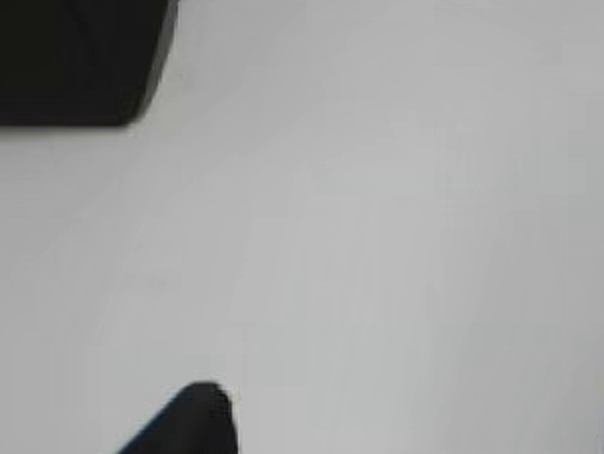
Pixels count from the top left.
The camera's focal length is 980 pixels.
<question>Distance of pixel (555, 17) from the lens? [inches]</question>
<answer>Looks like 17.7 inches.</answer>
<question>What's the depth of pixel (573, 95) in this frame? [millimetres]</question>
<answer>It's roughly 430 millimetres from the lens.</answer>
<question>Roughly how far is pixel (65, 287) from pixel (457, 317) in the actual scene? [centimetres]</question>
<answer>Looks like 15.8 centimetres.</answer>
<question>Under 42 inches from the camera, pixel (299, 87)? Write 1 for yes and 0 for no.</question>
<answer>1</answer>
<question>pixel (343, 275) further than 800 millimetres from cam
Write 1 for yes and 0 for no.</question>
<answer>0</answer>
